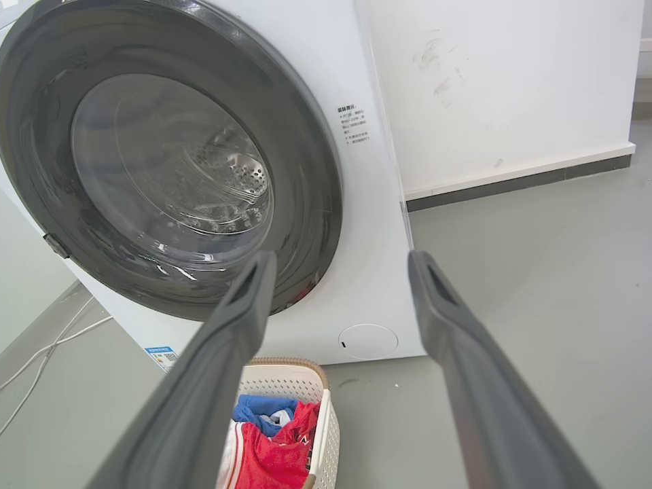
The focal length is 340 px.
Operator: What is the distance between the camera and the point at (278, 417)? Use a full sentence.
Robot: From the viewpoint of this photo, the point at (278, 417) is 596 millimetres away.
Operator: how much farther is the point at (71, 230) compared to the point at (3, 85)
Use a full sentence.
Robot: How much farther the point at (71, 230) is than the point at (3, 85) from the camera: 127 millimetres.
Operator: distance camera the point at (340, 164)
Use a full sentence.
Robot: Seen from the camera, the point at (340, 164) lies at a depth of 422 millimetres.
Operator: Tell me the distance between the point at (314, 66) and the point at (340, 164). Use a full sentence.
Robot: As the crow flies, the point at (314, 66) to the point at (340, 164) is 114 millimetres.
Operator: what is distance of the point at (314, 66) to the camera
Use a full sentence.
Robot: The estimated depth of the point at (314, 66) from the camera is 368 millimetres.
